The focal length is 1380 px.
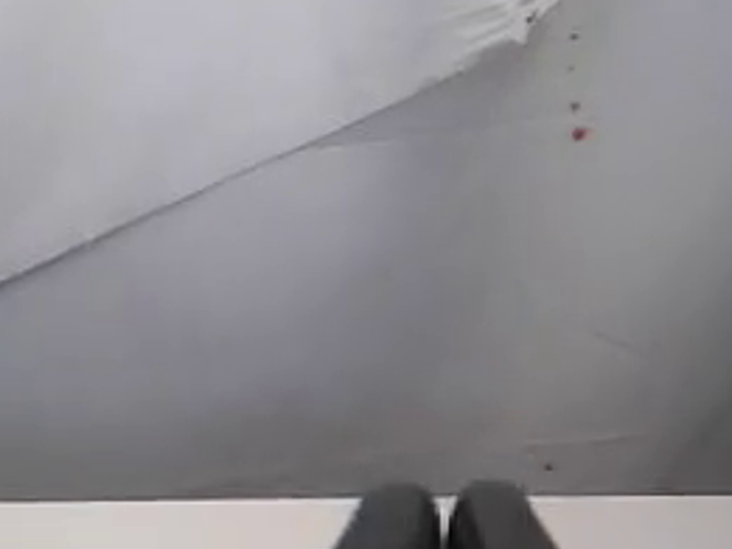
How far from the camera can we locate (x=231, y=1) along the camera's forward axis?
944mm

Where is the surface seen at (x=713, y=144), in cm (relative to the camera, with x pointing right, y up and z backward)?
(24.5, 9.2, -96.4)

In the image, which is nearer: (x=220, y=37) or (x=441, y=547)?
(x=441, y=547)

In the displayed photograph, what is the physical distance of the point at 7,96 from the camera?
3.171 ft

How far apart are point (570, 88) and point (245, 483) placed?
0.382 meters

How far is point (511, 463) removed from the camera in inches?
40.72

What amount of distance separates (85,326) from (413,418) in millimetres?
249

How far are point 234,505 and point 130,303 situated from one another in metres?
0.311

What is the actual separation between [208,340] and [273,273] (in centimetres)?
7.1

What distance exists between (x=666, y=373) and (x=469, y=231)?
181mm

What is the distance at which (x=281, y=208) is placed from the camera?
98.6cm

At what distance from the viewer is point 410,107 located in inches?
37.93

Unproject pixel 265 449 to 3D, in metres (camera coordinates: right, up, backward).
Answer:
(-0.075, -0.131, -1.039)

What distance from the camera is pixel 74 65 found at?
3.148 ft

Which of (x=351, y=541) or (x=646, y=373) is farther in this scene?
(x=646, y=373)

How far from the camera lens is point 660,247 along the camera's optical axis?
0.985m

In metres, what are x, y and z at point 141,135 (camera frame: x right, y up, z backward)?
(-0.156, 0.097, -0.972)

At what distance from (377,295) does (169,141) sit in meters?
0.184

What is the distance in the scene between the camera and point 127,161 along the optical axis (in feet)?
3.208

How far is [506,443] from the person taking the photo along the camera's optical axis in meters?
1.029

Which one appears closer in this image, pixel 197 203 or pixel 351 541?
pixel 351 541
